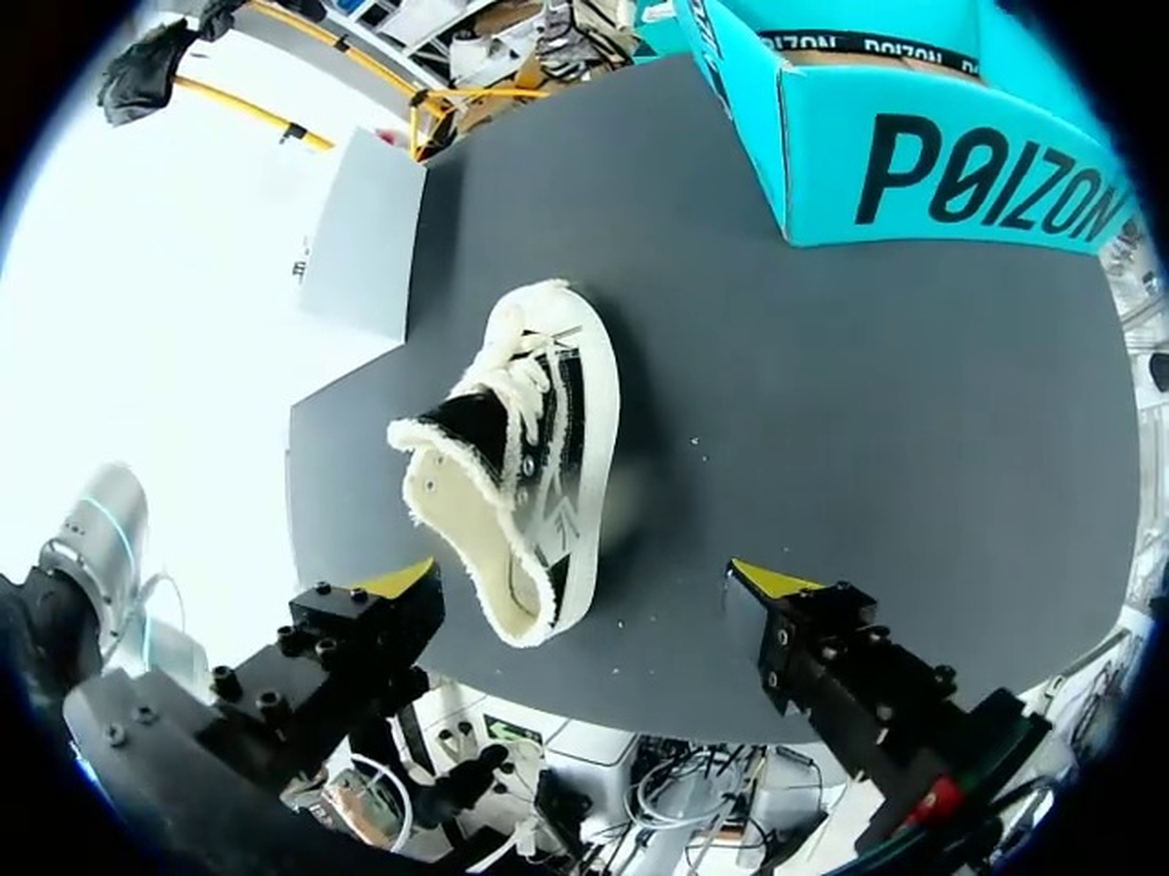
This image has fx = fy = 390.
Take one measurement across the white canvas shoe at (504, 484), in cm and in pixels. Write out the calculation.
Physical size ≈ 15.2 cm
Edges: (437, 533), (619, 402)
Size in pixels = sqrt((619 - 437)^2 + (533 - 402)^2) = 224 px
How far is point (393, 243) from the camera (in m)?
0.38
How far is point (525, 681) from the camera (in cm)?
29.4
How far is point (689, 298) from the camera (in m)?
0.25
